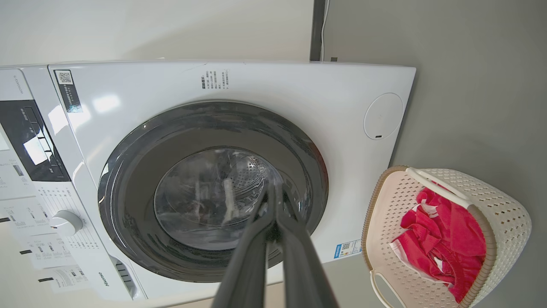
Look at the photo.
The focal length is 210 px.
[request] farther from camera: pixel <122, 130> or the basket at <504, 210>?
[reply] pixel <122, 130>
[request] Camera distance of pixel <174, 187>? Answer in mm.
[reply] ~430 mm
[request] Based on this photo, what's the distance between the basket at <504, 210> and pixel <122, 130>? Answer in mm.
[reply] ~582 mm
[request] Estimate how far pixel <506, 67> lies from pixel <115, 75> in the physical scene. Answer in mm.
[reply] ~583 mm
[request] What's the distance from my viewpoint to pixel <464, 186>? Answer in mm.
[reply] ~310 mm
